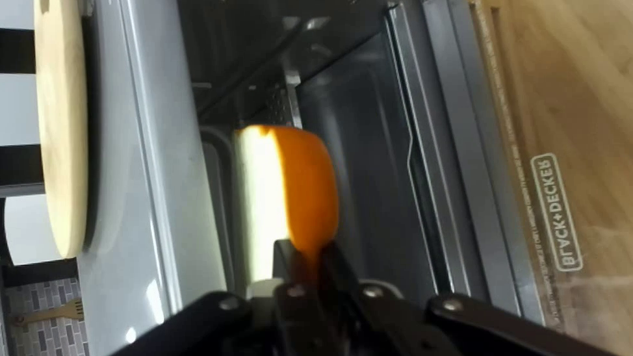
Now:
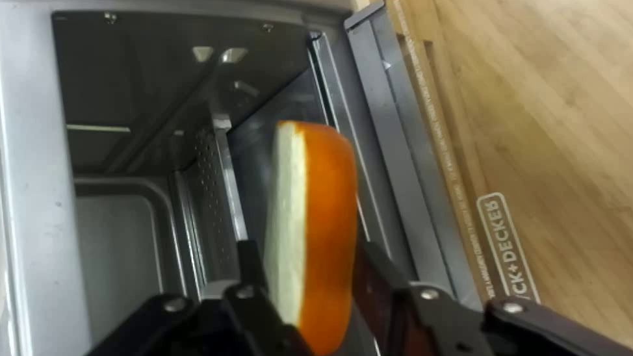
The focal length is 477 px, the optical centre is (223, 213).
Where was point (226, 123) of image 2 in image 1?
[296, 79]
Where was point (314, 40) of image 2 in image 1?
[391, 9]
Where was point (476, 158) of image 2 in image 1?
[529, 118]
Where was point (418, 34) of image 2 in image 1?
[486, 1]
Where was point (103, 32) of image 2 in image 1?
[212, 6]
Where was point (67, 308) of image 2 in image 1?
[201, 241]
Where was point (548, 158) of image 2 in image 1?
[597, 120]
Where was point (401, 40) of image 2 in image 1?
[472, 9]
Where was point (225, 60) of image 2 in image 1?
[309, 27]
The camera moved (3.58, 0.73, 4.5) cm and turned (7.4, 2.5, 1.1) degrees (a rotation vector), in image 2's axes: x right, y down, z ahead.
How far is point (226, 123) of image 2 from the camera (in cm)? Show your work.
Match in image 1: (296, 79)
Lens distortion: small
Without the rotation = (296, 79) rotated by (-7.4, -2.5, -1.1) degrees = (271, 143)
Parallax in x = 271 − 226 = 45 px
Pixels from centre = 271 − 223 = 48 px
Depth = (focal length × move right − pixels from centre × move ahead) ÷ parallax = (477 × 3.58 − 48 × 4.5) ÷ 45 = (1707.66 − 216) ÷ 45 = 1491.66 ÷ 45 = 33.1 cm
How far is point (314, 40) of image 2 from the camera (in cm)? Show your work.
Match in image 1: (391, 9)
Lens distortion: small
Without the rotation = (391, 9) rotated by (-7.4, -2.5, -1.1) degrees = (358, 78)
Parallax in x = 358 − 314 = 44 px
Pixels from centre = 358 − 223 = 135 px
Depth = (focal length × move right − pixels from centre × move ahead) ÷ parallax = (477 × 3.58 − 135 × 4.5) ÷ 44 = (1707.66 − 607.5) ÷ 44 = 1100.16 ÷ 44 = 25.0 cm
